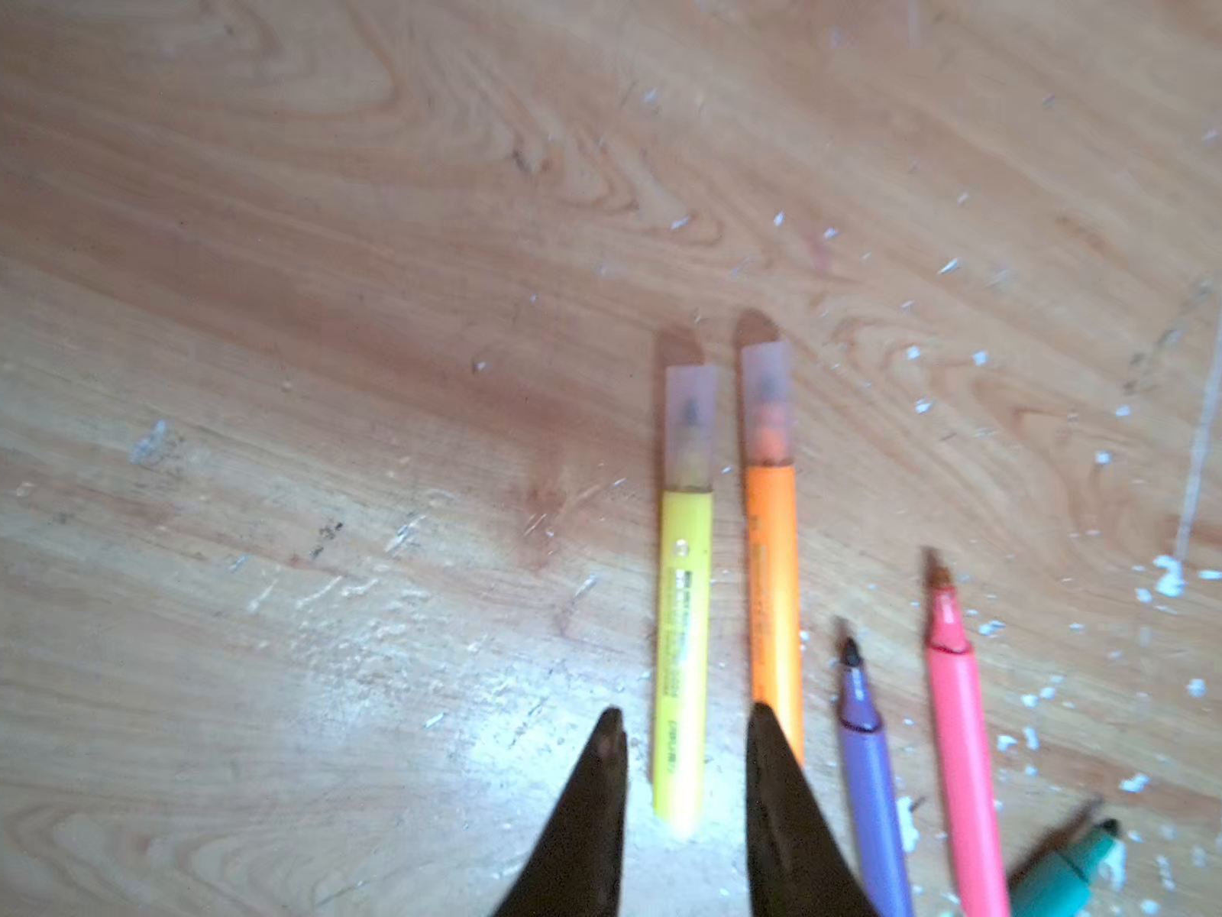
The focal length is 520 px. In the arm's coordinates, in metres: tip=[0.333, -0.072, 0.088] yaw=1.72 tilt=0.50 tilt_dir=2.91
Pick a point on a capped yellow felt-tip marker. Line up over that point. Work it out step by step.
Capped yellow felt-tip marker: at (683, 604)
Where the gripper would land: (625, 611)
Error right in the picture ≈ 0.017 m
Error up in the picture ≈ 0.004 m
Picture right, in the arm's axes = (cos(yaw), sin(yaw)) = (cos(1.72), sin(1.72)) = (-0.149, 0.989)
Picture up, in the arm's axes = (-sin(yaw), cos(yaw)) = (-0.989, -0.149)
Move = error right · picture right + error up · picture up = 0.017 · (-0.149, 0.989) + 0.004 · (-0.989, -0.149) = (-0.006, 0.016) m
New position = tip + move = (0.333, -0.072) + (-0.006, 0.016) = (0.327, -0.056) m
Length of the move = √((-0.006)² + 0.016²) = 0.017 m
Lined up before the move (within 0.02 m)? 0.017 < 0.02, so yes
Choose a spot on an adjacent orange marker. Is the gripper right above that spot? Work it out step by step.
Adjacent orange marker: at (773, 594)
Where the gripper would land: (625, 611)
Error right in the picture ≈ 0.044 m
Error up in the picture ≈ 0.005 m
Picture right, in the arm's axes = (cos(yaw), sin(yaw)) = (cos(1.72), sin(1.72)) = (-0.149, 0.989)
Picture up, in the arm's axes = (-sin(yaw), cos(yaw)) = (-0.989, -0.149)
Move = error right · picture right + error up · picture up = 0.044 · (-0.149, 0.989) + 0.005 · (-0.989, -0.149) = (-0.012, 0.043) m
New position = tip + move = (0.333, -0.072) + (-0.012, 0.043) = (0.321, -0.029) m
Length of the move = √((-0.012)² + 0.043²) = 0.045 m
Lined up (within 0.02 m)? 0.045 ≥ 0.02, so no
